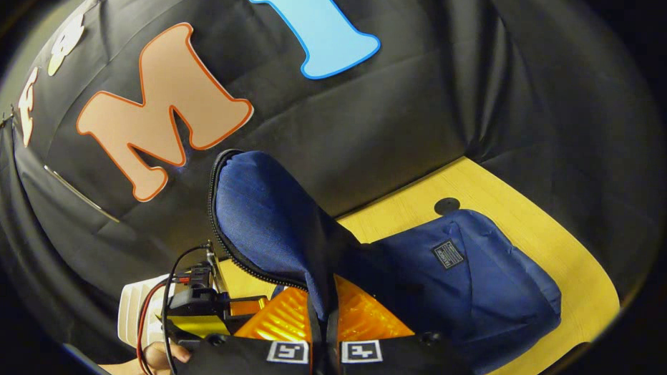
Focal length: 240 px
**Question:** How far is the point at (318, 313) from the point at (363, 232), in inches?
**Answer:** 15.3 inches

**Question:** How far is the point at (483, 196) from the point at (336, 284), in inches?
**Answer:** 15.1 inches

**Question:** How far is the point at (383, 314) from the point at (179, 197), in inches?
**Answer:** 19.5 inches

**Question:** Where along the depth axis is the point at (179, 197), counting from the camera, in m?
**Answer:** 0.425 metres

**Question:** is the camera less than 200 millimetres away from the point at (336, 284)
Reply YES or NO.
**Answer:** YES

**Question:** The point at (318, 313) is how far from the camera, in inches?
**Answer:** 3.6 inches

